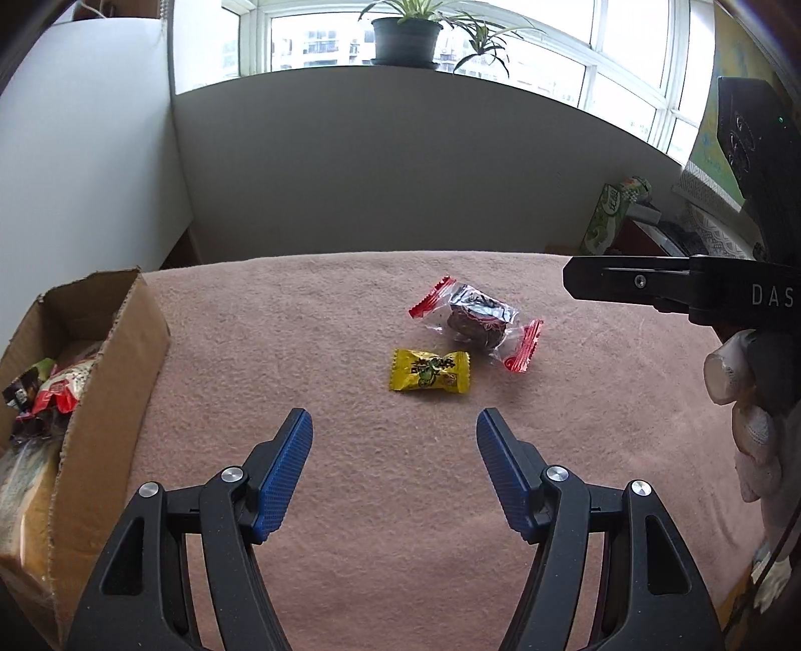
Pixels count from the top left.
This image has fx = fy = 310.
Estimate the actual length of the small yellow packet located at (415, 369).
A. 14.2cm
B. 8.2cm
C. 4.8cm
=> C
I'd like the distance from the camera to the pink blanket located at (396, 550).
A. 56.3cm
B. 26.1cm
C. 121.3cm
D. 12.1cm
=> D
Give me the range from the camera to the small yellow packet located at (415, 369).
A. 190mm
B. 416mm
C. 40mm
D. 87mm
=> A
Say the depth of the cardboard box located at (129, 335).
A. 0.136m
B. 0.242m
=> A
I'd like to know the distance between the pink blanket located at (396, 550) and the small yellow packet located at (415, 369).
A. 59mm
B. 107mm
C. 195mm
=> B
